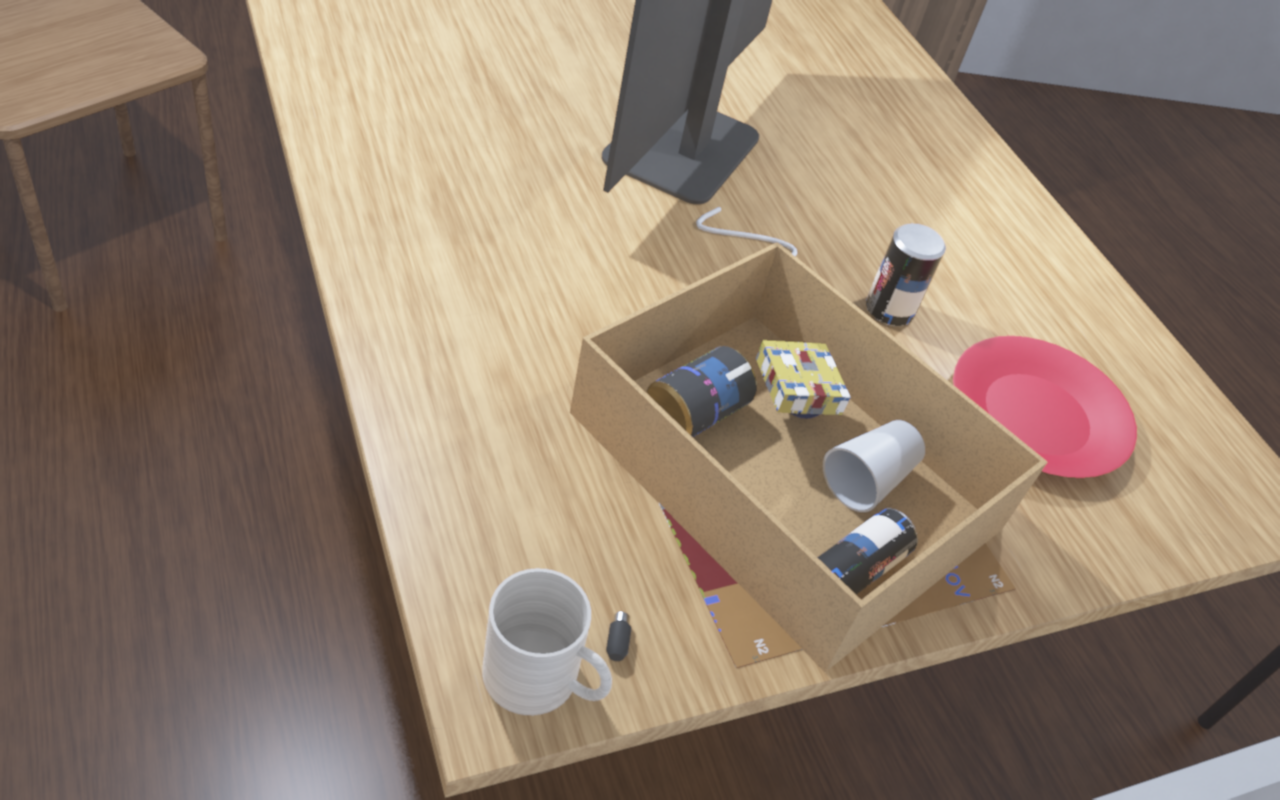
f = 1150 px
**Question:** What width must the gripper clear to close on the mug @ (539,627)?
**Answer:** 0.10 m.

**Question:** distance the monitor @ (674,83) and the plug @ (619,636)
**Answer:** 0.75 m.

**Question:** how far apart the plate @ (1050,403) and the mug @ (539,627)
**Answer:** 0.72 m.

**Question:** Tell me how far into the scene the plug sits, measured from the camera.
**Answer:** 1.09 m.

